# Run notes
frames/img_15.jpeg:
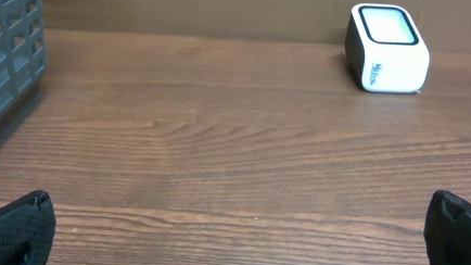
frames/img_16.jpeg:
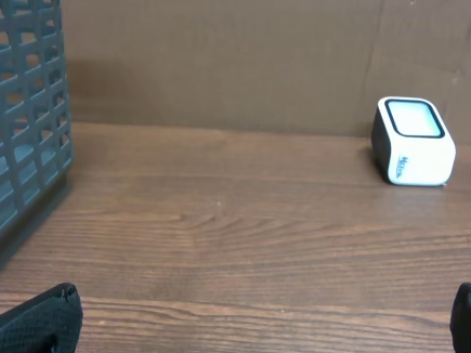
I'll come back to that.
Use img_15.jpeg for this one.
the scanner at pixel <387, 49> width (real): 10.9 centimeters
